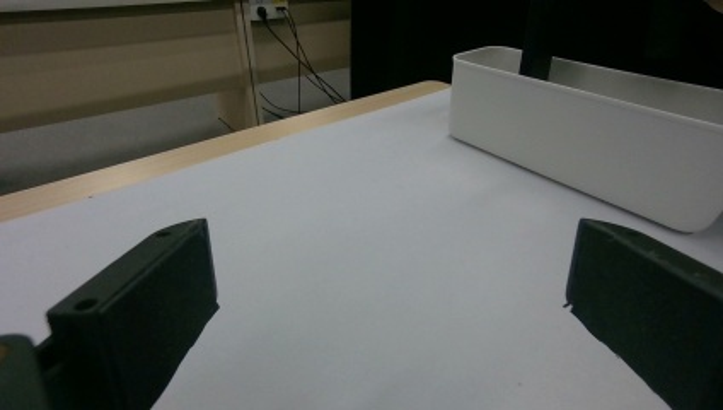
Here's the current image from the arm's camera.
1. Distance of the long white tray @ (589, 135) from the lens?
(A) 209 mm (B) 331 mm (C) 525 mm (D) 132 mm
B
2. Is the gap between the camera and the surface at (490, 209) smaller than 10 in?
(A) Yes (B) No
B
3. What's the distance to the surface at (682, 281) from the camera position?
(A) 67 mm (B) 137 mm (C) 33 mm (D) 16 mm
A
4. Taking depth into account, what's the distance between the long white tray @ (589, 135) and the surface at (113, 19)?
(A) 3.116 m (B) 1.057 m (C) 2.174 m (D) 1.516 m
D
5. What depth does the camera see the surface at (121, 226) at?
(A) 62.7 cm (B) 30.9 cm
B
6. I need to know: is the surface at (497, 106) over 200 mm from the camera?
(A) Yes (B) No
A
